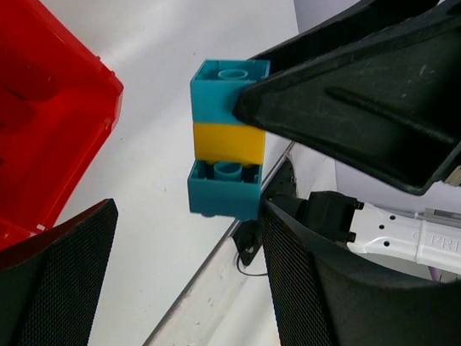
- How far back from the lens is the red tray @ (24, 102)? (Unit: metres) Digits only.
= 0.223
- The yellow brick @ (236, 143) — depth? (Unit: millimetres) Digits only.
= 143
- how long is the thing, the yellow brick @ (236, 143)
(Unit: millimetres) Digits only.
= 30
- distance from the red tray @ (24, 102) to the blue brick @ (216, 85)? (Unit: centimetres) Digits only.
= 15.5
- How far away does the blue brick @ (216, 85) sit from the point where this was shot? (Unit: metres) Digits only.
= 0.132
